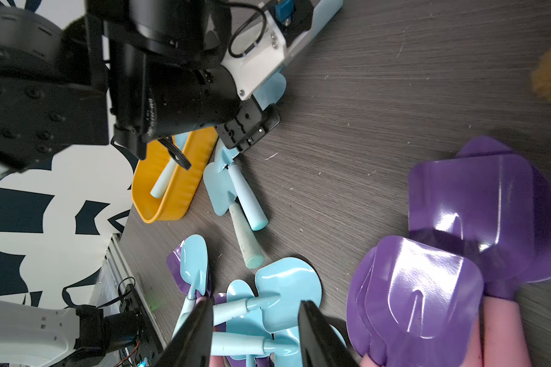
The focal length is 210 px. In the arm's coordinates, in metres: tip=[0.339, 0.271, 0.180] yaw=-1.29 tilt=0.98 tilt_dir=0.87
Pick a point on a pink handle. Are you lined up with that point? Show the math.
Pink handle: pixel (505, 348)
Spot straight below the gripper: (260, 310)
Offset right in the picture ≈ 0.089 m
Offset up in the picture ≈ -0.030 m
Picture right, in the arm's axes = (cos(yaw), sin(yaw)) = (cos(-1.29), sin(-1.29)) = (0.277, -0.961)
Picture up, in the arm's axes = (-sin(yaw), cos(yaw)) = (0.961, 0.277)
Move = offset right × picture right + offset up × picture up = 0.089 × (0.277, -0.961) + (-0.030) × (0.961, 0.277) = (-0.004, -0.094) m
Goal = tip + move = (0.339, 0.271) + (-0.004, -0.094) = (0.335, 0.177) m
Distance to move = √((-0.004)² + (-0.094)²) = 0.094 m
Lined up (within 0.02 m)? 0.094 ≥ 0.02, so no
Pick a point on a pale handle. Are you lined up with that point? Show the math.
Pale handle: pixel (250, 247)
Spot straight below the gripper: (260, 310)
Offset right in the picture ≈ -0.119 m
Offset up in the picture ≈ 0.033 m
Picture right, in the arm's axes = (cos(yaw), sin(yaw)) = (cos(-1.29), sin(-1.29)) = (0.277, -0.961)
Picture up, in the arm's axes = (-sin(yaw), cos(yaw)) = (0.961, 0.277)
Move = offset right × picture right + offset up × picture up = -0.119 × (0.277, -0.961) + 0.033 × (0.961, 0.277) = (-0.001, 0.123) m
Goal = tip + move = (0.339, 0.271) + (-0.001, 0.123) = (0.338, 0.394) m
Distance to move = √((-0.001)² + 0.123²) = 0.123 m
Lined up (within 0.02 m)? 0.123 ≥ 0.02, so no
